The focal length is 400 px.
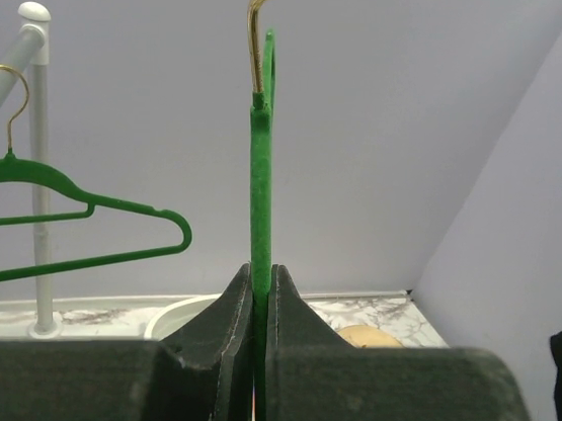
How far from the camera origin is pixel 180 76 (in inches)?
26.86

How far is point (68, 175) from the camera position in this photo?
709 mm

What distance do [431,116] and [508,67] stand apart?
204 mm

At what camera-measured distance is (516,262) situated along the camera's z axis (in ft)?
3.090

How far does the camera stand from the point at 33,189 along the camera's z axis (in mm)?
567

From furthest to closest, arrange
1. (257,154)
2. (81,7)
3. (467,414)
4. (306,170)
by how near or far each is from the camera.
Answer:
(306,170), (81,7), (257,154), (467,414)

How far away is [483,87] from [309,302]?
66.4 cm

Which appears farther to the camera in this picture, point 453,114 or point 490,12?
point 453,114

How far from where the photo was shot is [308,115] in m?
0.799

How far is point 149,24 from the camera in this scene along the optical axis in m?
0.626

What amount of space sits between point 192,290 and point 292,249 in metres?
0.260

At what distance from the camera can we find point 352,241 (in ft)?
3.383

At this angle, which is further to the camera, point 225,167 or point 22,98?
point 225,167

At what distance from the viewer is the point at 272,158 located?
2.707 feet

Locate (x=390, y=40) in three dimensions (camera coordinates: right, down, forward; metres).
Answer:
(0.211, -0.327, 0.769)

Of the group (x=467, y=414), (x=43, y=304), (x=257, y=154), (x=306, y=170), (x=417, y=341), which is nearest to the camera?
(x=467, y=414)

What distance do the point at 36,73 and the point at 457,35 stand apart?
755 mm

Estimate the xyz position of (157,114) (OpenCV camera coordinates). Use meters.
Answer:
(-0.218, -0.169, 0.704)

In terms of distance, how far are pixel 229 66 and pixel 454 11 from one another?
457 millimetres

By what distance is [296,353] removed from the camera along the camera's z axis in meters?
0.033

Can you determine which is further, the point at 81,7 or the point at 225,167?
the point at 225,167

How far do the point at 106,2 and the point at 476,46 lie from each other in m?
0.713

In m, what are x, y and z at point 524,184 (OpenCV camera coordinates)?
(0.580, -0.061, 0.939)
